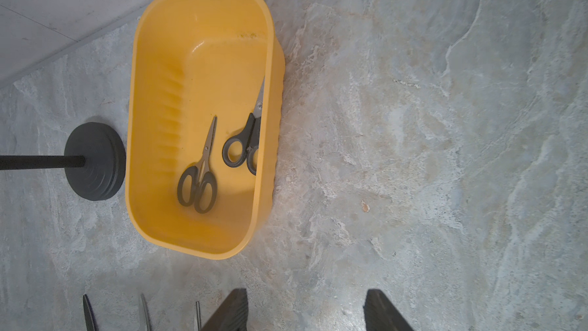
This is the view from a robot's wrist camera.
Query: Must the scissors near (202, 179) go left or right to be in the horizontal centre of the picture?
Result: Right
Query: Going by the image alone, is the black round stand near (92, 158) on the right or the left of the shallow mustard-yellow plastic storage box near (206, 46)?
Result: Left
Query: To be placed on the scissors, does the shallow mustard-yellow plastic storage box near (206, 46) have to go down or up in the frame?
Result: Down
